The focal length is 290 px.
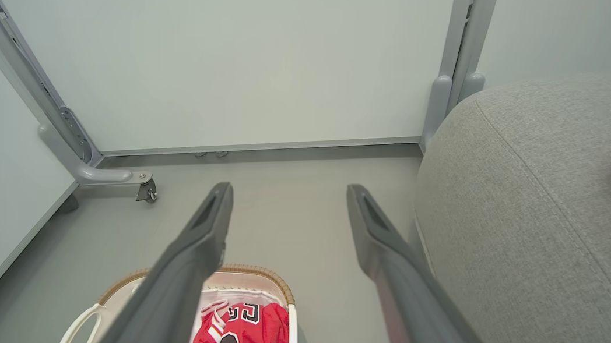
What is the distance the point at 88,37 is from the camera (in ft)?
1.964

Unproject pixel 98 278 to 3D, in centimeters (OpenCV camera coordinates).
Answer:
(-45.7, 23.8, 58.9)

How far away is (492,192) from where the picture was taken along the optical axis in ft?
1.007

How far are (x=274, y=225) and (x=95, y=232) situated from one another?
1.541 ft

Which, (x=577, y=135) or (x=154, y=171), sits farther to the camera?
(x=154, y=171)

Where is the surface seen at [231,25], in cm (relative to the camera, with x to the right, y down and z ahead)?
(-15.5, -30.7, 58.5)

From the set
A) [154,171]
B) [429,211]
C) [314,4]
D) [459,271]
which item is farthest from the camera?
[154,171]

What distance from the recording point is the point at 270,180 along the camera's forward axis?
78.0 centimetres

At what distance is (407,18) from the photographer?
22.67 inches

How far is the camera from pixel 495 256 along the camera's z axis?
0.283 metres

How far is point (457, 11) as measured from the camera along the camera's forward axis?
1.861ft

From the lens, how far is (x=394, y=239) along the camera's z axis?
8.5 cm

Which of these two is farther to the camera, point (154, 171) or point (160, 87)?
point (154, 171)

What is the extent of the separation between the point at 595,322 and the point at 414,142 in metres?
0.603

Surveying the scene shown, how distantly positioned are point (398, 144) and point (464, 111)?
445mm

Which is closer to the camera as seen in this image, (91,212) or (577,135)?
(577,135)

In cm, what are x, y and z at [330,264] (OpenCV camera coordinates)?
(5.0, 18.6, 58.2)

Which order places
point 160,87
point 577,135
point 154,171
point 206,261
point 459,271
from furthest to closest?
point 154,171, point 160,87, point 459,271, point 577,135, point 206,261

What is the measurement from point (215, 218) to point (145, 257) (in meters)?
0.655

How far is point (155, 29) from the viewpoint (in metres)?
0.588

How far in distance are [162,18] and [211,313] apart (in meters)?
0.587

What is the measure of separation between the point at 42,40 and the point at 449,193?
90.0 cm

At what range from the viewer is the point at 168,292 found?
0.213ft
